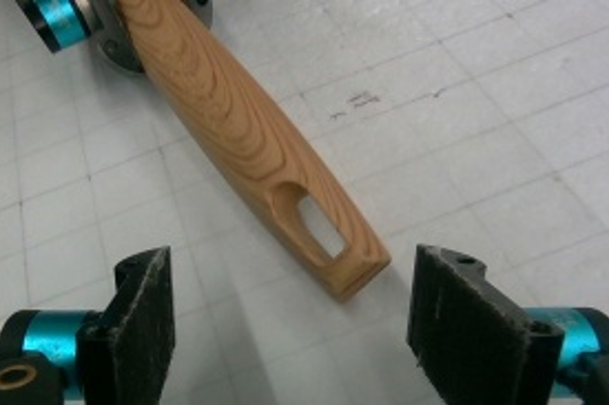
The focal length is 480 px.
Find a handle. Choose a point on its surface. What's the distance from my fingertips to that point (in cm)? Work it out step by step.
Where the fingertips would meet: at (282, 292), depth ≈ 11.2 cm
Handle: at (240, 122), depth ≈ 12.1 cm
Ahead = object depth - fingertip depth = 12.1 - 11.2 = 0.9 cm
Right of the fingertips ≈ -1.0 cm
Down from the fingertips ≈ -4.2 cm
Distance = sqrt(ahead^2 + right^2 + down^2) = sqrt(0.9^2 + (-1.0)^2 + (-4.2)^2) = 4.4 cm
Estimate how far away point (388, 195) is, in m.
0.129
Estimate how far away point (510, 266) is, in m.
0.113
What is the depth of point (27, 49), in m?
0.195
